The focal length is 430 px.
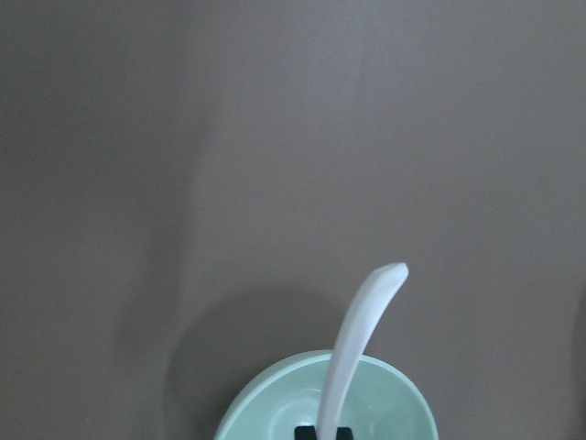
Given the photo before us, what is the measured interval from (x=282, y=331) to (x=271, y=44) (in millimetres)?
187

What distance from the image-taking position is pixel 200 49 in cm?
26.5

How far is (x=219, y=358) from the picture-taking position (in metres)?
0.265

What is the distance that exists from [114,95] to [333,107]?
0.452ft

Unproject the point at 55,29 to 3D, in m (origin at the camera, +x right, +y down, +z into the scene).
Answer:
(-0.136, -0.110, 0.242)

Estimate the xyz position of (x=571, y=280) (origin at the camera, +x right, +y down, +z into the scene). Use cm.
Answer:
(22.7, 4.7, 34.6)

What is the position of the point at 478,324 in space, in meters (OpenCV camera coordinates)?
(0.139, 0.077, 0.320)

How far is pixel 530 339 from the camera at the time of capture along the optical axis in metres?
0.333

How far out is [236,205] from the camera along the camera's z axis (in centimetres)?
27.0

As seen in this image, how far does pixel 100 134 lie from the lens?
24.8cm

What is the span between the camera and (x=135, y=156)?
0.254 m

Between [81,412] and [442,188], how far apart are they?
27.5cm

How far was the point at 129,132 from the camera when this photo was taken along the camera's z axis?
253mm

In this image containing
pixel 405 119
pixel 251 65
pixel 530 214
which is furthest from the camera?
pixel 530 214

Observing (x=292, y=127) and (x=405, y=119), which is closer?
(x=292, y=127)

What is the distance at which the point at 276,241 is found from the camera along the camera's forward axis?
0.907 feet

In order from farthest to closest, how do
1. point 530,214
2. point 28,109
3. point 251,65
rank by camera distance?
point 530,214, point 251,65, point 28,109

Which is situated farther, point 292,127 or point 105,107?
point 292,127

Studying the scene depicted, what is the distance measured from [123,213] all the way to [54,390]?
107 millimetres

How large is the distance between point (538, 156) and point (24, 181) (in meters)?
0.361

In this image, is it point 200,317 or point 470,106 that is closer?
point 200,317

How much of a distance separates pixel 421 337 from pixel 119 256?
0.694ft

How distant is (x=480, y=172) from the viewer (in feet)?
1.055
